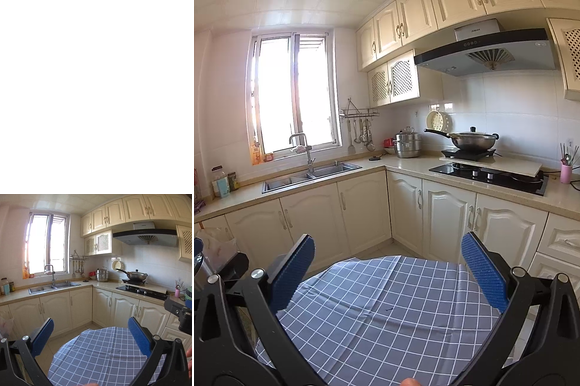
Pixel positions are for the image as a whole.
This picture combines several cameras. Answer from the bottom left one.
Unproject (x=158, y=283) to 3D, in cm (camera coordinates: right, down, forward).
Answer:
(101.2, -11.0, 121.7)

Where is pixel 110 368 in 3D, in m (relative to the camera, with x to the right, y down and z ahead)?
(0.067, 0.324, 0.269)

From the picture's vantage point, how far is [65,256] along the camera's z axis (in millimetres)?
1775

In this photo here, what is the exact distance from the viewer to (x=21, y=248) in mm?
1034

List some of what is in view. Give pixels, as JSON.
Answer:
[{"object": "plastic bag", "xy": [1, 321]}]

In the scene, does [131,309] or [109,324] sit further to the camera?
[109,324]

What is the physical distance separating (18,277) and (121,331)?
5.397ft

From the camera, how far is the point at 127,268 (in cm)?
160.5

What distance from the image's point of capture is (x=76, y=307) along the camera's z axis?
1.363 metres

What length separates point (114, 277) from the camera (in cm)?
185.5

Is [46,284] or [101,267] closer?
[46,284]

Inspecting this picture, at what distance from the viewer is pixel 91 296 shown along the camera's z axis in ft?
5.014

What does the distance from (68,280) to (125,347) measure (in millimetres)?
1663

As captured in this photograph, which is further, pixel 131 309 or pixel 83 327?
pixel 83 327

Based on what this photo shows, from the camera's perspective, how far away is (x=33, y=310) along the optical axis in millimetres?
904

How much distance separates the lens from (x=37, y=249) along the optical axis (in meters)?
1.329

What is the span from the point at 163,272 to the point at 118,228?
3.243 ft

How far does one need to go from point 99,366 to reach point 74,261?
1861 mm
